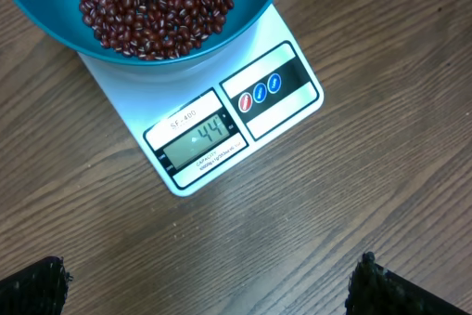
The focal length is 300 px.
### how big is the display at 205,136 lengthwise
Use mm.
around 53 mm

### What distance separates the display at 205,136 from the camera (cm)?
around 24.6 cm

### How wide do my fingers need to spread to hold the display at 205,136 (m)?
around 0.020 m

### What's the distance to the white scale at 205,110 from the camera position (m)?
around 0.242 m

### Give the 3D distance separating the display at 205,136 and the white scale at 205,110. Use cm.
around 2.1 cm

